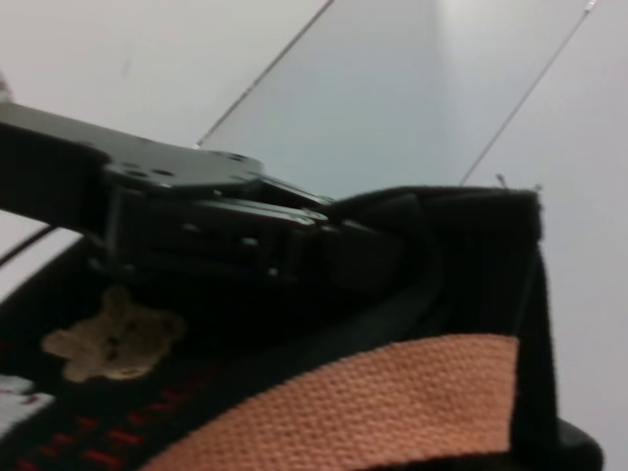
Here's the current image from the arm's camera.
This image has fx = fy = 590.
the spot at (589, 231)-the spot at (454, 70) closer to camera = the spot at (589, 231)
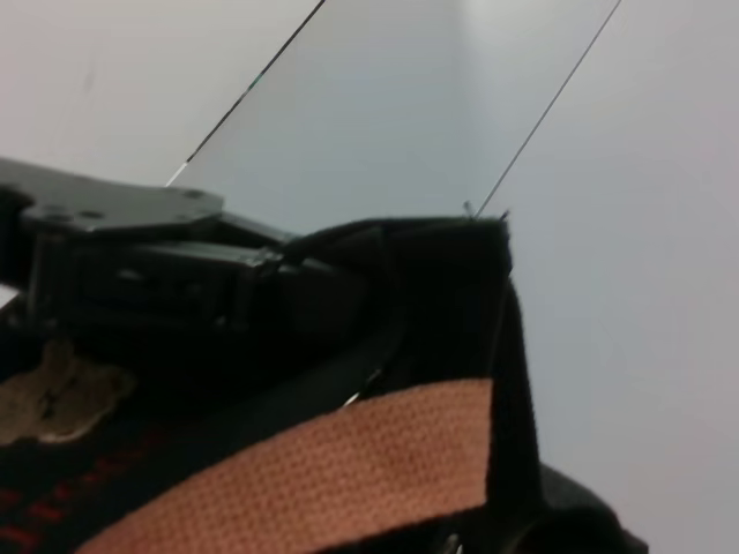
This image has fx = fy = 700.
the spot at (577, 62)-the spot at (681, 521) closer to camera = the spot at (681, 521)
